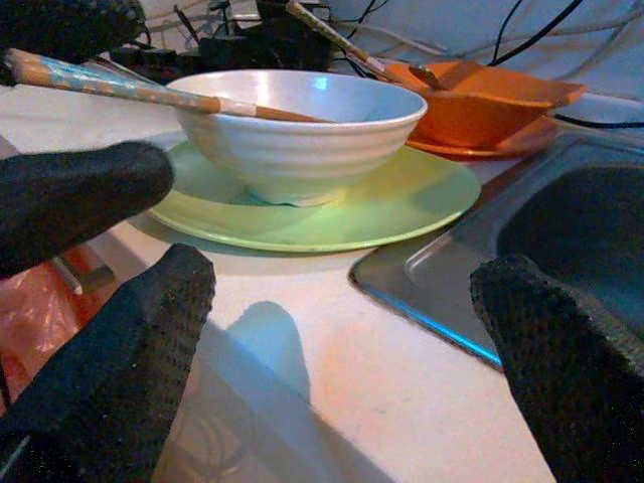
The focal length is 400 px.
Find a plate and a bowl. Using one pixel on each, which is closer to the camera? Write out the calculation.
Plate: pixel (421, 190), depth ≈ 27.4 cm
Bowl: pixel (289, 163), depth ≈ 20.4 cm
Depths: 20.4 < 27.4
Closer: bowl
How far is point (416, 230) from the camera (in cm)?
22.0
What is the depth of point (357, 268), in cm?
20.8
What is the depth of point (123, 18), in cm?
13.8
